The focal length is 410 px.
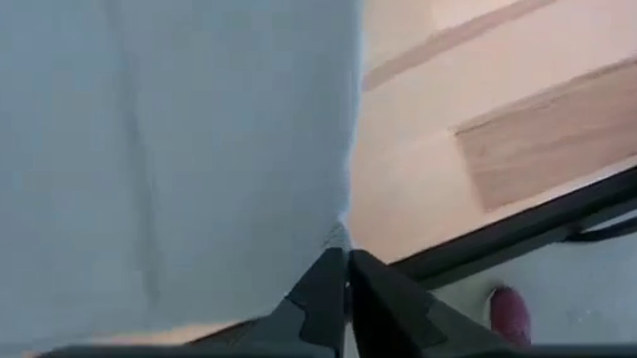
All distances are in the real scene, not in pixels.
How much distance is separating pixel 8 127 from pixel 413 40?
0.661 ft

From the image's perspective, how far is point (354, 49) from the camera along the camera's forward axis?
19.7 cm

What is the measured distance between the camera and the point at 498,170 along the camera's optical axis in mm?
202

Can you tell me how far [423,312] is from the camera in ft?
0.225

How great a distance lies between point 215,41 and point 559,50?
0.547 feet

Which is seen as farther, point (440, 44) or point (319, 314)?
point (440, 44)

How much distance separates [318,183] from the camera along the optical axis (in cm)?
19.8

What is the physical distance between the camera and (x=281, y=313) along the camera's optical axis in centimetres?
6.7

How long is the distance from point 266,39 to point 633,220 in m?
0.201

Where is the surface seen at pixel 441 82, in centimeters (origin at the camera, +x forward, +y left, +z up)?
(20.0, -6.0, 4.7)

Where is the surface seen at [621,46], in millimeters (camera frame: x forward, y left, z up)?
(201, -149, 65)

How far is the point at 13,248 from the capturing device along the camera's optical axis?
0.652ft

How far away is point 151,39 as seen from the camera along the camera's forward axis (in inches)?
7.61

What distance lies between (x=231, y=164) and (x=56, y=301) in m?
0.115

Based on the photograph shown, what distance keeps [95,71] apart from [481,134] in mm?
190

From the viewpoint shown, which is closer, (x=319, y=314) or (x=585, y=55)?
(x=319, y=314)

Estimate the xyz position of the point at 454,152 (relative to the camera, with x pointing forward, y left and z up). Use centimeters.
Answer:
(20.1, -6.7, 1.3)

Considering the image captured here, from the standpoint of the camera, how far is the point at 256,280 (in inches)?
7.89

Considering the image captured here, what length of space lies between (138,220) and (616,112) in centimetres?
24.3

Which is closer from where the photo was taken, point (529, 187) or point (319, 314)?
point (319, 314)

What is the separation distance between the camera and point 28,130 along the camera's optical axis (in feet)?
0.640
